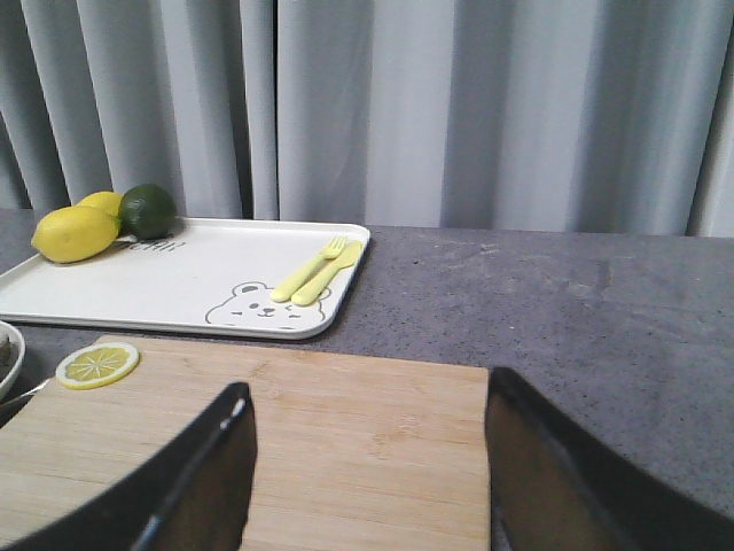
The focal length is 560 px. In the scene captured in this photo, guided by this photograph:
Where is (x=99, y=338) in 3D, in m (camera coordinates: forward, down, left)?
(0.510, 0.068, 0.237)

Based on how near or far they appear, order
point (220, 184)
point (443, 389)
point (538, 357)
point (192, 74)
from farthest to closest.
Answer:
point (220, 184) → point (192, 74) → point (538, 357) → point (443, 389)

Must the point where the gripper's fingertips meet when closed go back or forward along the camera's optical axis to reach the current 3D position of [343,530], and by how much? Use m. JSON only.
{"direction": "forward", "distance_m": 0.181}

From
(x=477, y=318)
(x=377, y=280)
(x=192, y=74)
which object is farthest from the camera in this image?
(x=192, y=74)

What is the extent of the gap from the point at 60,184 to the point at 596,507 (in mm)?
961

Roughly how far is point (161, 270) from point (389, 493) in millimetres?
411

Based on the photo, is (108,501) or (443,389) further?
(443,389)

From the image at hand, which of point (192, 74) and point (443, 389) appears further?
point (192, 74)

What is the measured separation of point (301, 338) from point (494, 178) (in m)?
0.379

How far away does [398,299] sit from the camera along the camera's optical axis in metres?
0.569

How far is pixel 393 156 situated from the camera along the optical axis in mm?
760

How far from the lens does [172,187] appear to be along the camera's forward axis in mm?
838

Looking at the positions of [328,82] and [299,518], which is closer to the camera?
[299,518]

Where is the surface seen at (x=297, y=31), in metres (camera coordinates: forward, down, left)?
(0.682, -0.277, 0.079)

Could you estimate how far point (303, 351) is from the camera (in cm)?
45.3

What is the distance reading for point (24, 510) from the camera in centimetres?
32.0

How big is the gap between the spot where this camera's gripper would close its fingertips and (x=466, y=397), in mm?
296

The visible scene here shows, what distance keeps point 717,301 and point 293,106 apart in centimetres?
51.9

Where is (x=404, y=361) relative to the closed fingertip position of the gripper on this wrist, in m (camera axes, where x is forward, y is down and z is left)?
(0.322, 0.045, -0.029)

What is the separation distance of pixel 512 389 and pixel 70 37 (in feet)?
2.809

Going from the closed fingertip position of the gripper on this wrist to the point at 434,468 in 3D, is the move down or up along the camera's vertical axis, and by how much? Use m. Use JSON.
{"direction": "down", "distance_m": 0.090}

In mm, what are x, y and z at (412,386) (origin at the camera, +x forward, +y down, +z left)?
(410, 90, -35)

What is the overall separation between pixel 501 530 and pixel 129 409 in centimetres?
25.6

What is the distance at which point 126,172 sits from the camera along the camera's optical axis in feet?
2.654

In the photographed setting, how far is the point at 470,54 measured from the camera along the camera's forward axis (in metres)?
0.672

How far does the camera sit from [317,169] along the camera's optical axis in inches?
30.17

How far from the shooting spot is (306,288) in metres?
0.570
